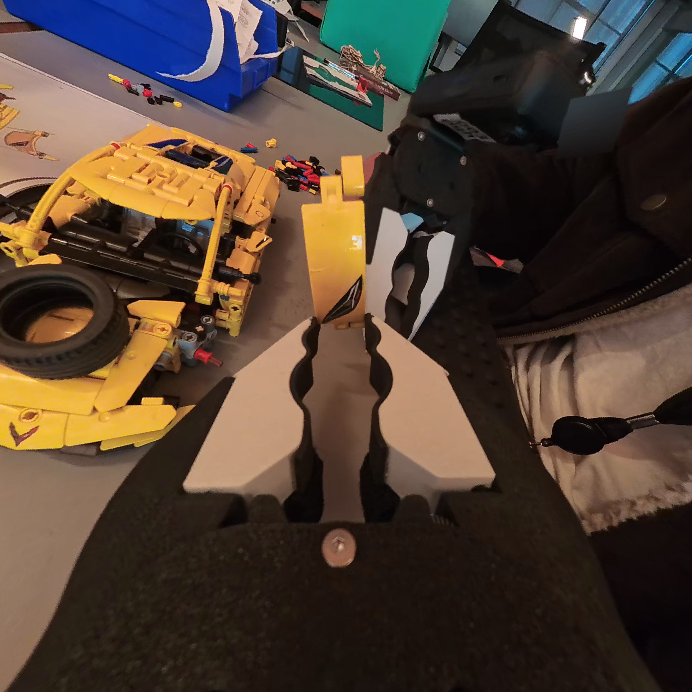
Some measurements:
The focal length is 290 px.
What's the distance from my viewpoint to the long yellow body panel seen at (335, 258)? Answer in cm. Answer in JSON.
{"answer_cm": 11.9}
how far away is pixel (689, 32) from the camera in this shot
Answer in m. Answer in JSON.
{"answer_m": 4.199}
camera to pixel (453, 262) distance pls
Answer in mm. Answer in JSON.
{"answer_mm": 237}
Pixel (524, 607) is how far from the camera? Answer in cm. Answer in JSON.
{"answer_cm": 4.3}
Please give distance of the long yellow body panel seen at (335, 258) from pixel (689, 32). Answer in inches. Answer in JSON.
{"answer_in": 308.7}
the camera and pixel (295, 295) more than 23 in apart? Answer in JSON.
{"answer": false}
